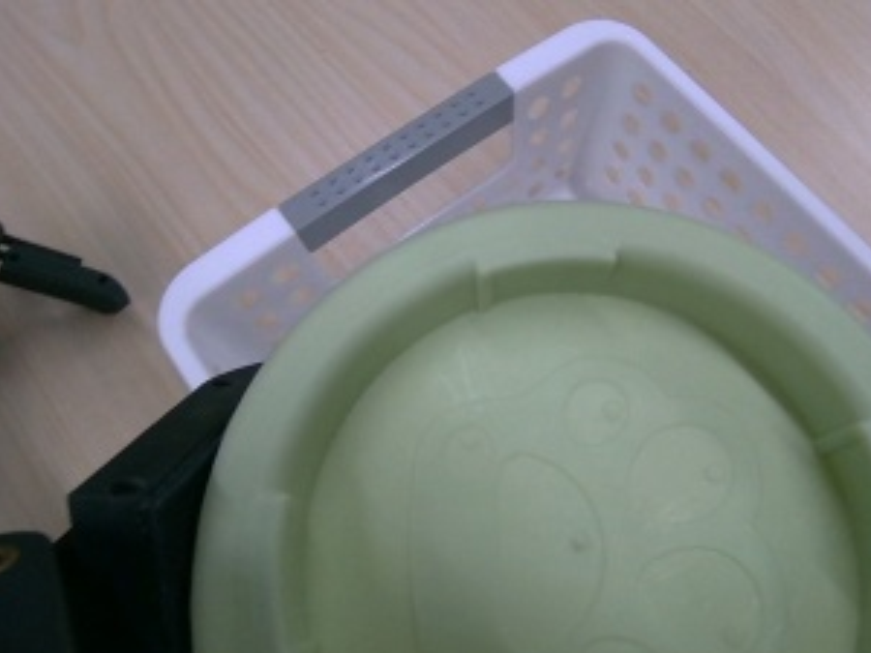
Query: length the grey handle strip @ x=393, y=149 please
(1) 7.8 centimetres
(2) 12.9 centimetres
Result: 1
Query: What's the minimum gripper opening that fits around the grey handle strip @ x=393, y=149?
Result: 1.6 centimetres
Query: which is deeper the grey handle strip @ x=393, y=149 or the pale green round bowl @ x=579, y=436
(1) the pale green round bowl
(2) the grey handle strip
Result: 2
